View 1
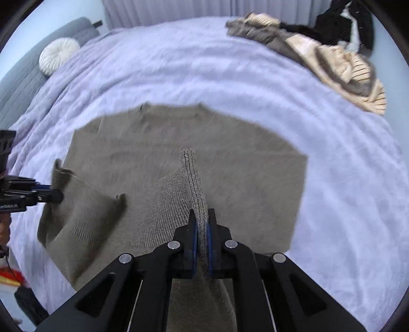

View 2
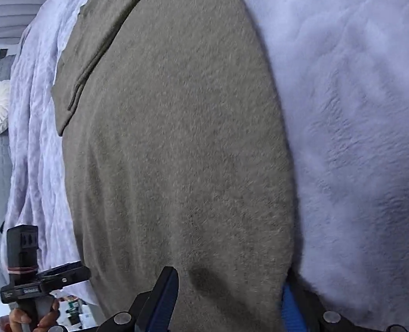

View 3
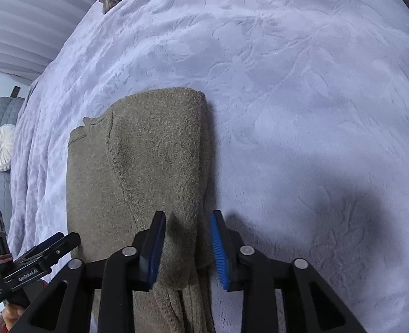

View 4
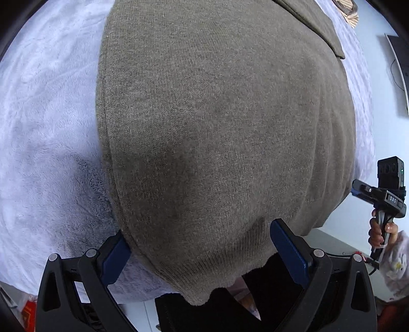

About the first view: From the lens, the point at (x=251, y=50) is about 35.9 centimeters away.
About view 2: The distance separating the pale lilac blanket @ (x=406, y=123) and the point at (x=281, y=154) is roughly 5.8 centimeters.
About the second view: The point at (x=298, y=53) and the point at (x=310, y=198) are 6.8 centimeters apart.
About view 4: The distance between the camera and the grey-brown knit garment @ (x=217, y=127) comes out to 9.5 centimeters.
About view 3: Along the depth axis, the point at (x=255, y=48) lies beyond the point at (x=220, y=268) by 6.2 centimeters.
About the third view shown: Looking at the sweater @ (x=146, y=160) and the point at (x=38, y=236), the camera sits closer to the sweater @ (x=146, y=160).
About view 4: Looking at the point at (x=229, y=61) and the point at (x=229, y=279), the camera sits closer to the point at (x=229, y=61).
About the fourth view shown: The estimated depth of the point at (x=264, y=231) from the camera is 13.3 centimeters.
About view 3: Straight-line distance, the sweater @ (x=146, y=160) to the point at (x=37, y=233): 72.6 centimeters.
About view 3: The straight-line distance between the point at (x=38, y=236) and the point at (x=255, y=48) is 85.0 centimeters.
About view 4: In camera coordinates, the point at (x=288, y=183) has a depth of 13.3 centimeters.
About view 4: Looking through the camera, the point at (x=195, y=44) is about 7.6 centimeters away.
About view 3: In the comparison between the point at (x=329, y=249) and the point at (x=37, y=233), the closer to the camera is the point at (x=329, y=249).
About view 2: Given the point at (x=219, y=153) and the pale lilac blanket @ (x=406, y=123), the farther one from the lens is the point at (x=219, y=153).
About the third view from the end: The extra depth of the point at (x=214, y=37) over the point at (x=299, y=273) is 3.1 centimeters.
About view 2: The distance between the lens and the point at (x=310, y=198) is 9.6 centimeters.
